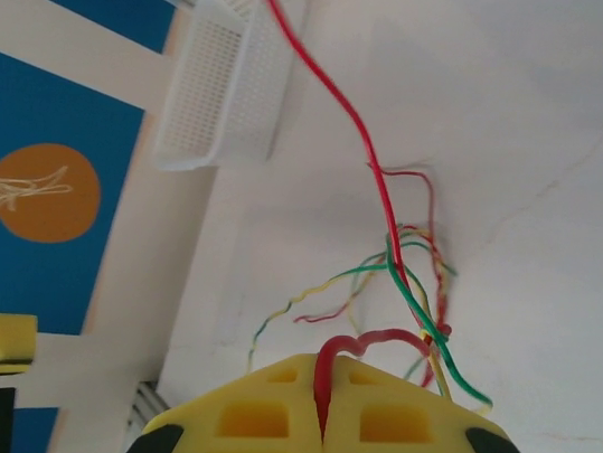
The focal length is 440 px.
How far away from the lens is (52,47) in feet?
2.325

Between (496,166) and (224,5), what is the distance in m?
0.631

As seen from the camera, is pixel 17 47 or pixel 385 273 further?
pixel 17 47

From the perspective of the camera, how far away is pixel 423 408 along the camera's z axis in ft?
0.225

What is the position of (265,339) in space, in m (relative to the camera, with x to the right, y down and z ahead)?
(-0.046, 0.146, 0.573)

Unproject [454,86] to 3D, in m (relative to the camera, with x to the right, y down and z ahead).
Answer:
(0.154, -0.140, 0.431)

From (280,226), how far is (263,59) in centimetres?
24.0

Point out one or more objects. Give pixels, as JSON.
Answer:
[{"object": "red cable", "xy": [360, 128]}]

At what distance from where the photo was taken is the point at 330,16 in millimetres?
639

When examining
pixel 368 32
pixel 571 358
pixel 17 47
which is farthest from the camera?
pixel 17 47

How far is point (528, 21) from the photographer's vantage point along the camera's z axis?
1.256 ft

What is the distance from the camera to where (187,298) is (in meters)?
0.776

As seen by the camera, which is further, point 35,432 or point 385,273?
point 35,432

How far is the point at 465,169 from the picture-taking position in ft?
1.307

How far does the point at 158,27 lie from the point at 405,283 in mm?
676

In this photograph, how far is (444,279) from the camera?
38.9 centimetres

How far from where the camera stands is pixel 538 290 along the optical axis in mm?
324
